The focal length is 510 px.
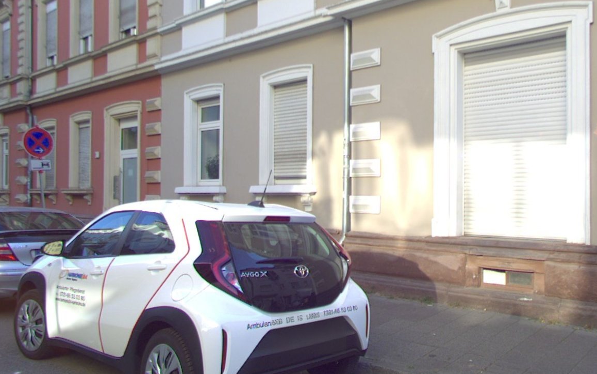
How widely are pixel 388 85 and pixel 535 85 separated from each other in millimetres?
2026

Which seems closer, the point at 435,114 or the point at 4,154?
the point at 435,114

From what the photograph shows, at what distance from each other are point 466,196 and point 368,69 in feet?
7.63

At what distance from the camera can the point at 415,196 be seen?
6999 mm

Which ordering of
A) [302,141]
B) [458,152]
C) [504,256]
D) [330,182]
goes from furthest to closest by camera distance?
1. [302,141]
2. [330,182]
3. [458,152]
4. [504,256]

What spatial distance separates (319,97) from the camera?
855 centimetres

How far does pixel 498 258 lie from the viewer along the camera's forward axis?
239 inches

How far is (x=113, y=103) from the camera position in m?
13.4

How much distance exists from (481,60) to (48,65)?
47.5 ft

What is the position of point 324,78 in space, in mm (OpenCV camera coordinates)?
(449, -1733, 8443)

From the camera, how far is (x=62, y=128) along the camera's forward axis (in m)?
15.5

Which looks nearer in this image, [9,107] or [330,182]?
[330,182]

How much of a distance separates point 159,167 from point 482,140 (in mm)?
7669

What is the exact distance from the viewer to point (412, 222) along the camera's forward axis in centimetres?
701

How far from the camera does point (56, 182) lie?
51.4 ft

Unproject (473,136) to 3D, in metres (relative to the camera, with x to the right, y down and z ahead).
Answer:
(2.34, -0.66, 6.68)

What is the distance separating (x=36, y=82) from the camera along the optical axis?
657 inches

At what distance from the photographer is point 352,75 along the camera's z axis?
8033 millimetres

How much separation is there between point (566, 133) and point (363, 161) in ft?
9.32

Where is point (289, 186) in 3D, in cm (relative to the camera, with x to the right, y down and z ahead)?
(-12, -2, 874)

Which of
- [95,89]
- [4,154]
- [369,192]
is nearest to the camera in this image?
[369,192]

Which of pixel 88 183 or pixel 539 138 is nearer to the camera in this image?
pixel 539 138

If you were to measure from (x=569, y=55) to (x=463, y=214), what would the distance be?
231 centimetres
